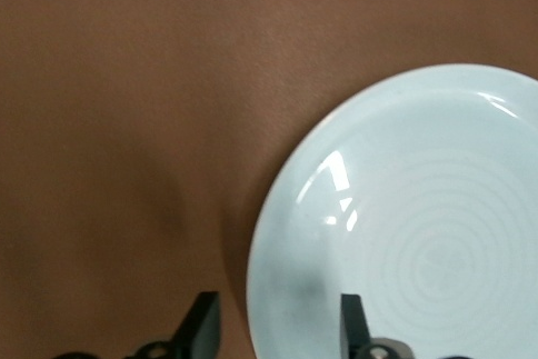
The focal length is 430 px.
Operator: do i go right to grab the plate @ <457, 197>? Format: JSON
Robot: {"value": true}
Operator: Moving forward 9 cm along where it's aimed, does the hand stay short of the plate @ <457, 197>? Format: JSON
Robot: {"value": false}
